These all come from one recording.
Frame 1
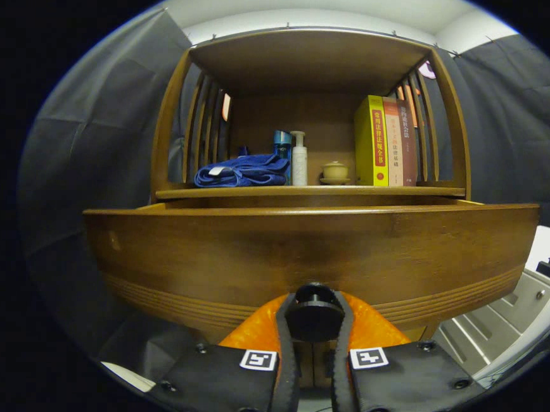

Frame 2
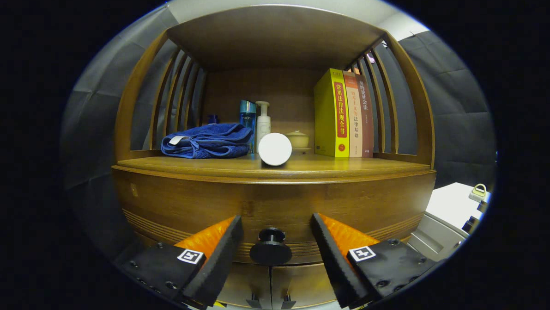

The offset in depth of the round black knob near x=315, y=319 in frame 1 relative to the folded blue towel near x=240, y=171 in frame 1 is -0.304 meters.
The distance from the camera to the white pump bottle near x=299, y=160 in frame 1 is 0.591 meters.
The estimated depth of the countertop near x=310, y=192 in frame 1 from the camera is 0.292 meters.
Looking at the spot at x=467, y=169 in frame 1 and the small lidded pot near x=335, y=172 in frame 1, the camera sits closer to the spot at x=467, y=169 in frame 1.
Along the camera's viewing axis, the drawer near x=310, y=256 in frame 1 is 0.139 meters out.
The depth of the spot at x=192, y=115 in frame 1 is 0.436 meters.
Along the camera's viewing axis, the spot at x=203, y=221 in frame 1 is 0.149 meters out.
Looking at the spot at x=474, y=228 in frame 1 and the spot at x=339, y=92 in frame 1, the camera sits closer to the spot at x=474, y=228 in frame 1.
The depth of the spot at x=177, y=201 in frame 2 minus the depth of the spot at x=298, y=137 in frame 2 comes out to -0.285 meters.
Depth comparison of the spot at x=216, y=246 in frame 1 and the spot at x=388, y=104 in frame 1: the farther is the spot at x=388, y=104 in frame 1.
